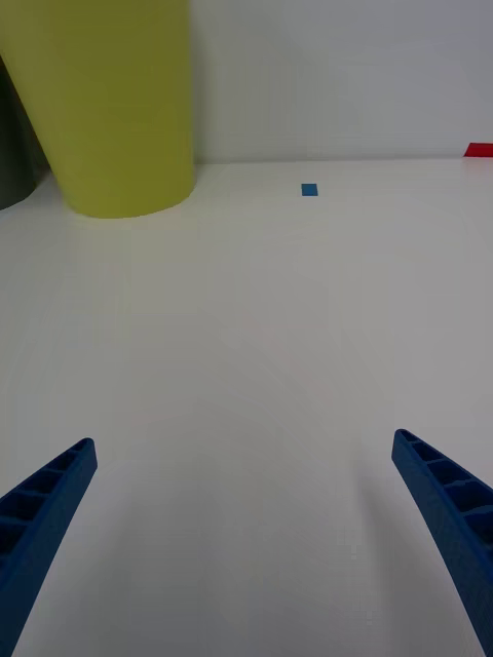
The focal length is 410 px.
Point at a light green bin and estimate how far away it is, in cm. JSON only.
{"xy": [113, 103], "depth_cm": 36.6}
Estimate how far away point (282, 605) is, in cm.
15.8
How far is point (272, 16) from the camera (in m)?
0.46
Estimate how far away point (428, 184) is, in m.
0.49
